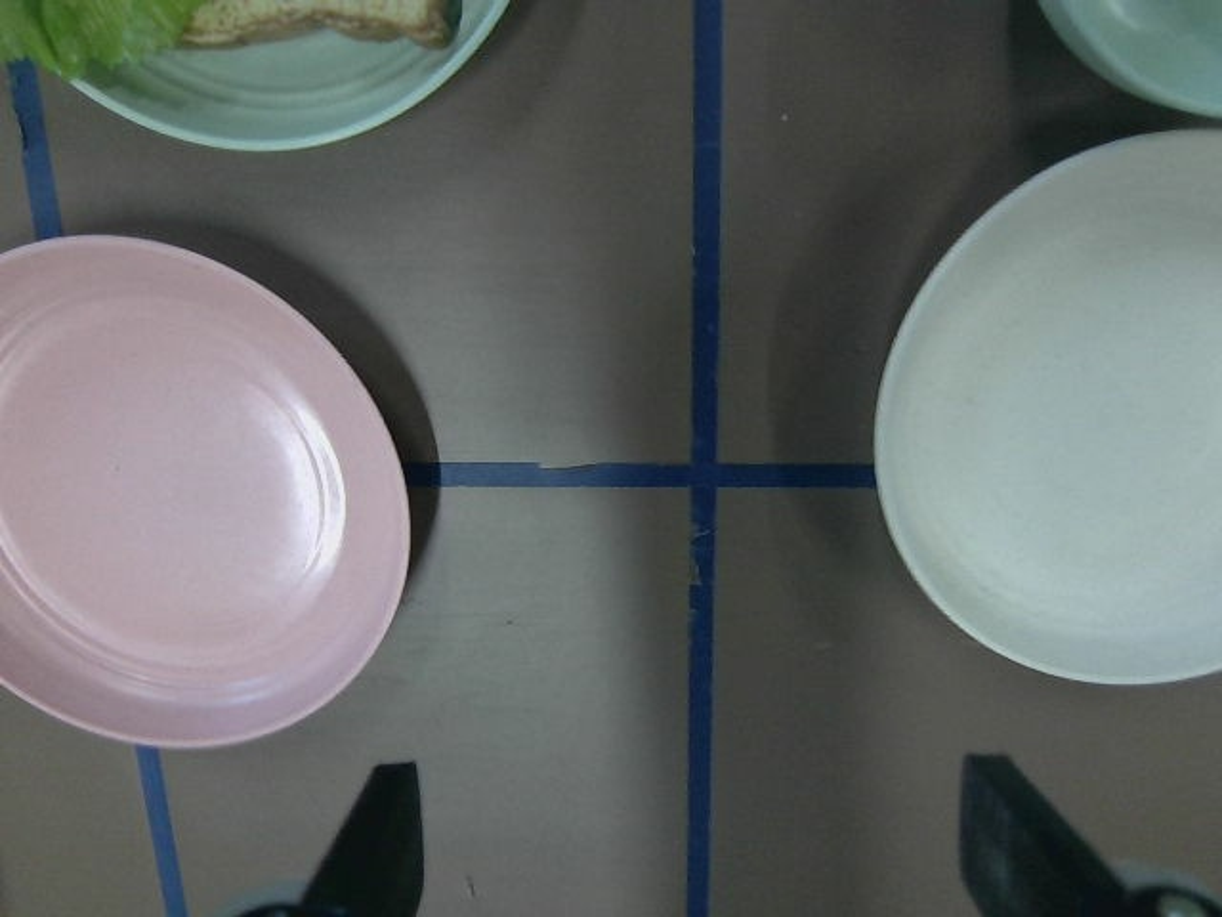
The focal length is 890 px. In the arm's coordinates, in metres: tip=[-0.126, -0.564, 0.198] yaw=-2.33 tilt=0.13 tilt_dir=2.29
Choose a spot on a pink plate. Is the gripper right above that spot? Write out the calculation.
Pink plate: pixel (205, 495)
Where the gripper would land: (656, 490)
Offset right in the picture ~ -0.178 m
Offset up in the picture ~ 0.000 m
Picture right, in the arm's axes = (cos(yaw), sin(yaw)) = (cos(-2.33), sin(-2.33)) = (-0.688, -0.725)
Picture up, in the arm's axes = (-sin(yaw), cos(yaw)) = (0.725, -0.688)
Move = offset right * picture right + offset up * picture up = -0.178 * (-0.688, -0.725) + 0.000 * (0.725, -0.688) = (0.122, 0.129) m
New position = tip + move = (-0.126, -0.564) + (0.122, 0.129) = (-0.004, -0.435) m
Length of the move = sqrt(0.122**2 + 0.129**2) = 0.178 m
Lined up (within 0.02 m)? 0.178 >= 0.02, so no
